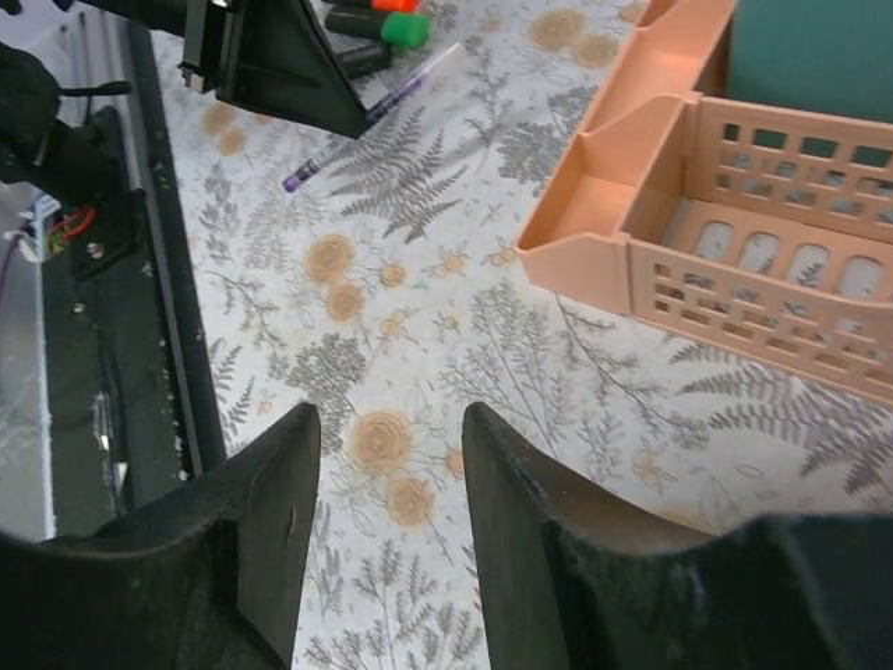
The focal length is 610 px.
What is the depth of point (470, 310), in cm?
38.7
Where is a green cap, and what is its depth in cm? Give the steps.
Pixel: (406, 27)
Opposite edges: (382, 26), (427, 33)
Apparent size = sqrt((427 - 382)^2 + (33 - 26)^2) = 46 px
Actual size ≈ 3.8 cm
Distance from the camera = focal length * actual size / apparent size = 610 * 3.8 / 46 = 50.4 cm
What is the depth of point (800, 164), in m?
0.285
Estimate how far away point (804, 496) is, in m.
0.285
